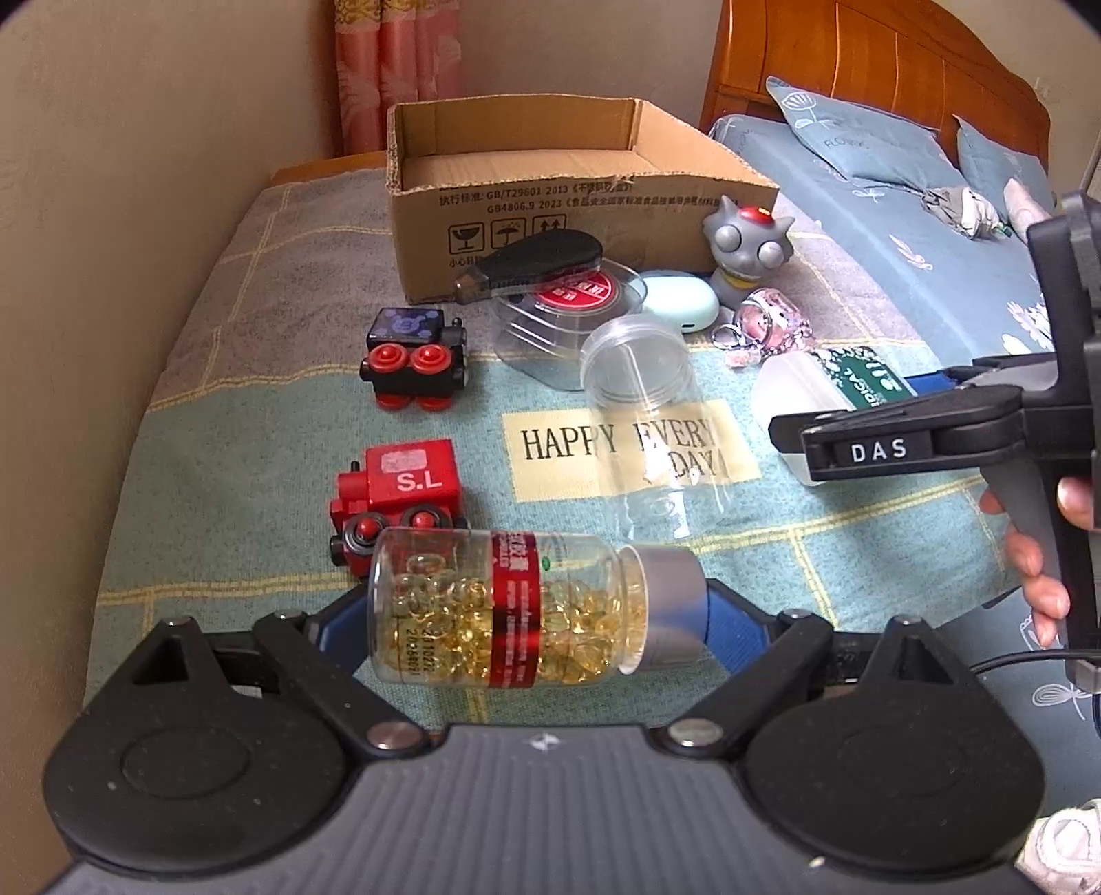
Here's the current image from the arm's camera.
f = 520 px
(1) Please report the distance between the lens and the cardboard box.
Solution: The camera sees the cardboard box at a depth of 0.26 m.
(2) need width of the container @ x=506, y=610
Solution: A grasp on the container @ x=506, y=610 requires a jaw opening of about 0.04 m.
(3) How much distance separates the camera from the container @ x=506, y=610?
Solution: Along the camera's viewing axis, the container @ x=506, y=610 is 0.12 m out.
